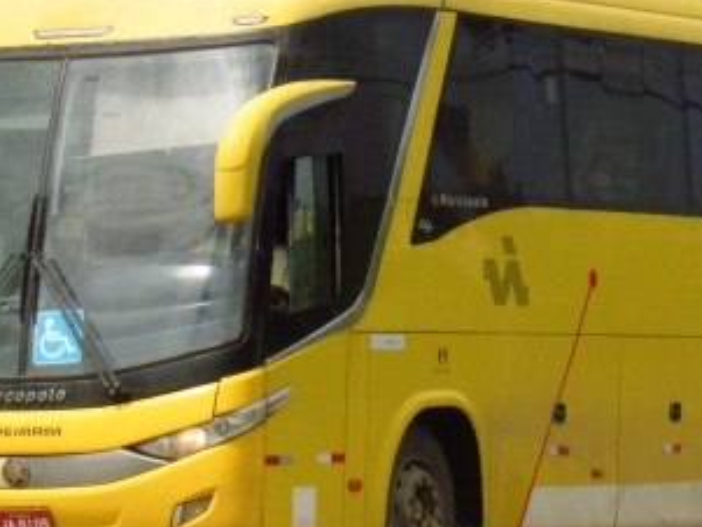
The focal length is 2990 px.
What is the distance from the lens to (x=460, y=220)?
16.9 m

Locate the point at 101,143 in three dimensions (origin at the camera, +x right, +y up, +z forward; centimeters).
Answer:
(-131, 63, 1574)

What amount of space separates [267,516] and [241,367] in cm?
78

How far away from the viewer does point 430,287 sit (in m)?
16.6

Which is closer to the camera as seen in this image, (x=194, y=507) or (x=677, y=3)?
(x=194, y=507)

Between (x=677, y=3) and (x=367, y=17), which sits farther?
(x=677, y=3)

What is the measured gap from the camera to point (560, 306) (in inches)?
704

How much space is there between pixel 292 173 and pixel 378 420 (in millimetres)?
1456

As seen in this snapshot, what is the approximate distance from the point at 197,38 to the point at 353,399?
2087 millimetres

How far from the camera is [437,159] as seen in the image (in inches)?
657

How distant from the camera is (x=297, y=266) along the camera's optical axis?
15.6 metres

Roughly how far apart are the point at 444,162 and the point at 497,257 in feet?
2.58

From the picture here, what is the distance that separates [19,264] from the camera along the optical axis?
51.1 feet

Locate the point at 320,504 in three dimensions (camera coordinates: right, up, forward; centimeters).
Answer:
(-16, -126, 1559)

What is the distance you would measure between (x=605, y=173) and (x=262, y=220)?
12.0 ft

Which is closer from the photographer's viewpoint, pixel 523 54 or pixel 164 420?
pixel 164 420

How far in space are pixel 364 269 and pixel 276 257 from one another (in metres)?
0.69

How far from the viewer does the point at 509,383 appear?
1734 centimetres

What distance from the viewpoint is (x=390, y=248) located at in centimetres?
1622

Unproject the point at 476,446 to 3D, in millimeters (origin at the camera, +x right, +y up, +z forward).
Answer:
(717, -1043, 17008)

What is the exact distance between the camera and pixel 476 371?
17.0 meters
